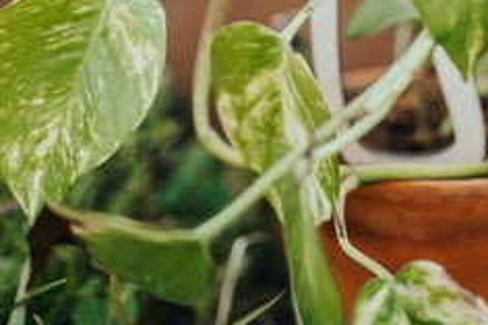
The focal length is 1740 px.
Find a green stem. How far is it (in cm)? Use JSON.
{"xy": [327, 135], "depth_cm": 58.2}
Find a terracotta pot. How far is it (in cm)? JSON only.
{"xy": [476, 253], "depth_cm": 68.0}
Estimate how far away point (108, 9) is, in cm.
62.8
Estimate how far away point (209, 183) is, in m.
0.846
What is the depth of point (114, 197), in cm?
80.6
